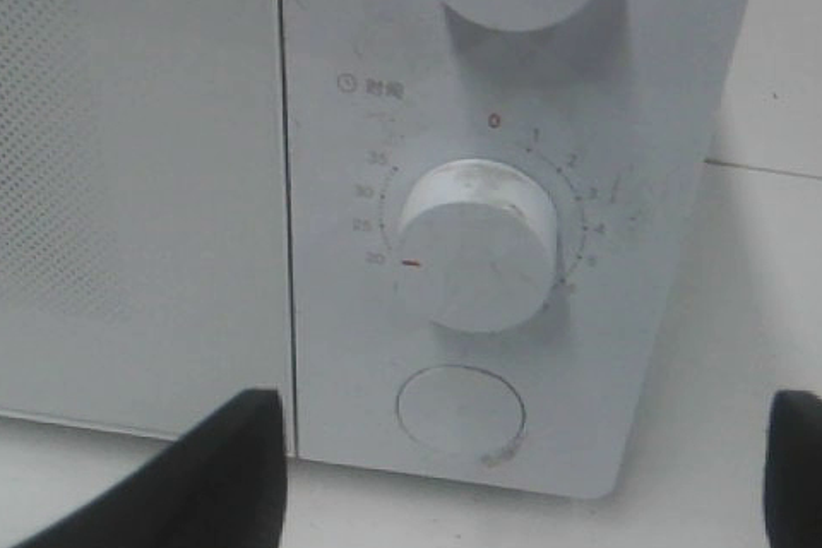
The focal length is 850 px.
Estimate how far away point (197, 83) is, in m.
0.19
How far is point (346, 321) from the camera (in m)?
0.22
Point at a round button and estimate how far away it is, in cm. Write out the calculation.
Position in the image: (463, 415)
Endpoints: (399, 393), (521, 431)
Size in pixels = sqrt((521 - 399)^2 + (431 - 393)^2) = 128 px
Real size ≈ 3.6 cm
Depth = focal length * real size / size in pixels = 850 * 3.6 / 128 = 23.9 cm
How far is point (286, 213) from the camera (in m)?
0.21
